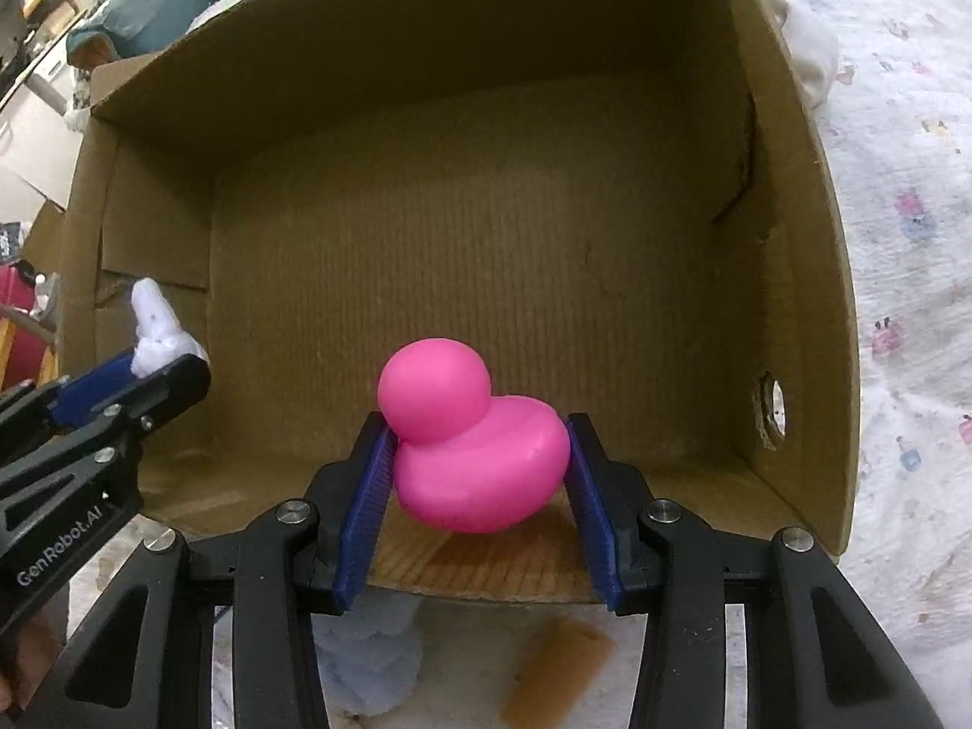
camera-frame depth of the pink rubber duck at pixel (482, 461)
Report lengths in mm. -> Looks like 93 millimetres.
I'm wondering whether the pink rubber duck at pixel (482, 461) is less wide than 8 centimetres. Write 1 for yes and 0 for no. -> 1
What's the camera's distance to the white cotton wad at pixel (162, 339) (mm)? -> About 147 millimetres from the camera.
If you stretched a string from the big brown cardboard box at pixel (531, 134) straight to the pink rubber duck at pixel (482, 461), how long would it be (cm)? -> They're about 15.1 centimetres apart.
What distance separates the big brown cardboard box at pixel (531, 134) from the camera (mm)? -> 195 millimetres from the camera.
